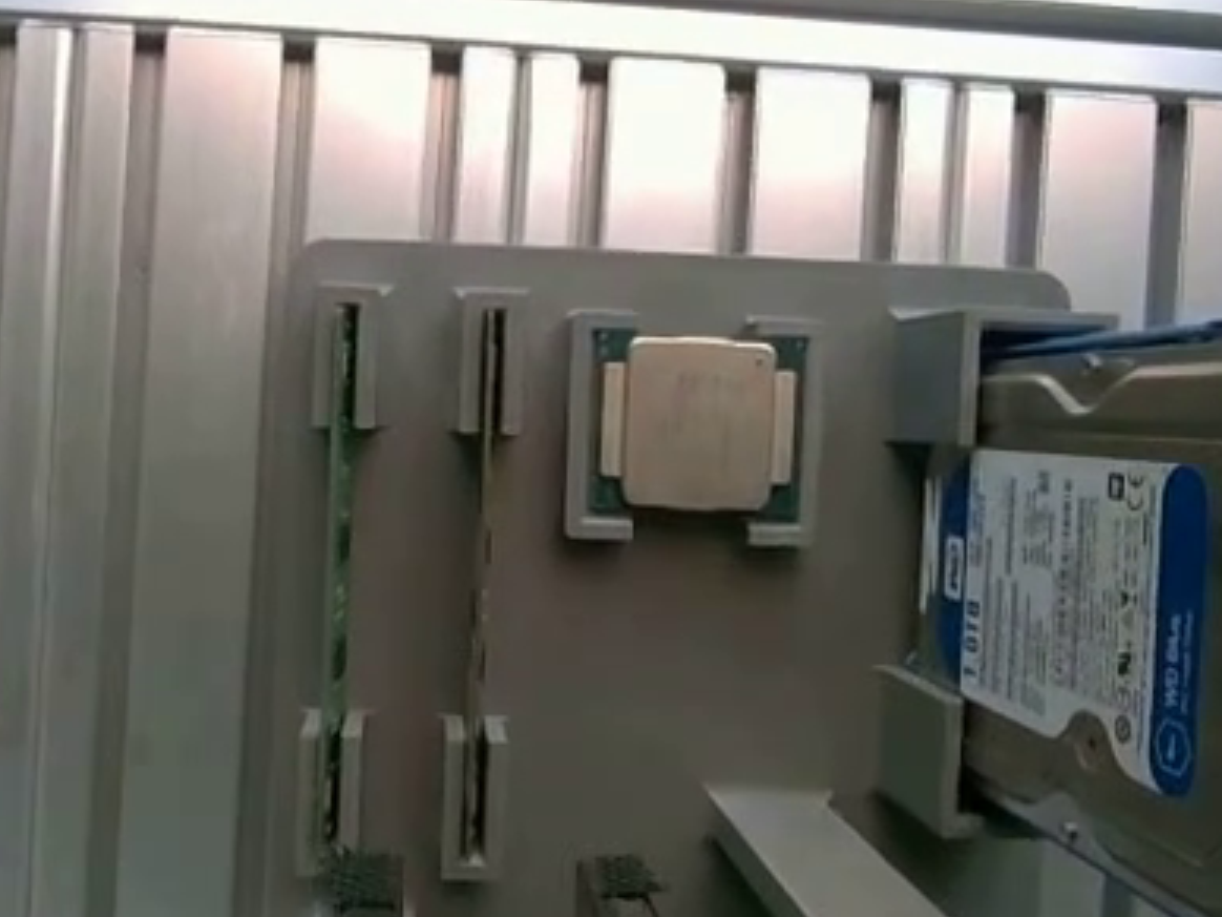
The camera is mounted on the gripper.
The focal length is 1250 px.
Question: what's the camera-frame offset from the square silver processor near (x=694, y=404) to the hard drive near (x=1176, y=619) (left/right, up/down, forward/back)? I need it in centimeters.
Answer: 6.6 cm right, 4.0 cm down and 9.6 cm back.

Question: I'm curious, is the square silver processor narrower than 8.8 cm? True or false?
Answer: True.

